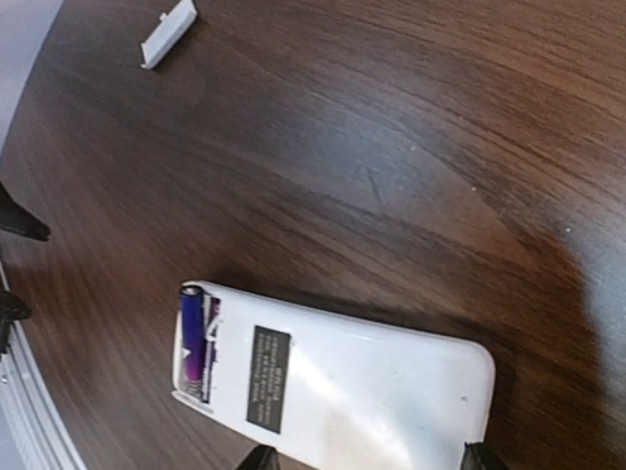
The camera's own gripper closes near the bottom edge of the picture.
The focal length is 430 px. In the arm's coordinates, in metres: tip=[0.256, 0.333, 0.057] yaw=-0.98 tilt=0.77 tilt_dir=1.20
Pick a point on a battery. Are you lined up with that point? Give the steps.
Battery: at (193, 329)
Spot straight below the gripper: (415, 439)
Error right in the picture ≈ -0.091 m
Error up in the picture ≈ 0.032 m
Picture right, in the arm's axes = (cos(yaw), sin(yaw)) = (cos(-0.98), sin(-0.98)) = (0.557, -0.830)
Picture up, in the arm's axes = (-sin(yaw), cos(yaw)) = (0.830, 0.557)
Move = error right · picture right + error up · picture up = -0.091 · (0.557, -0.830) + 0.032 · (0.830, 0.557) = (-0.024, 0.093) m
New position = tip + move = (0.256, 0.333) + (-0.024, 0.093) = (0.232, 0.426) m
Length of the move = √((-0.024)² + 0.093²) = 0.096 m
Lined up (within 0.02 m)? 0.096 ≥ 0.02, so no
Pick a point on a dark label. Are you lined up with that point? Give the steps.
Dark label: at (271, 344)
Spot straight below the gripper: (415, 439)
Error right in the picture ≈ -0.051 m
Error up in the picture ≈ 0.028 m
Picture right, in the arm's axes = (cos(yaw), sin(yaw)) = (cos(-0.98), sin(-0.98)) = (0.557, -0.830)
Picture up, in the arm's axes = (-sin(yaw), cos(yaw)) = (0.830, 0.557)
Move = error right · picture right + error up · picture up = -0.051 · (0.557, -0.830) + 0.028 · (0.830, 0.557) = (-0.005, 0.058) m
New position = tip + move = (0.256, 0.333) + (-0.005, 0.058) = (0.251, 0.391) m
Length of the move = √((-0.005)² + 0.058²) = 0.058 m
Lined up (within 0.02 m)? 0.058 ≥ 0.02, so no
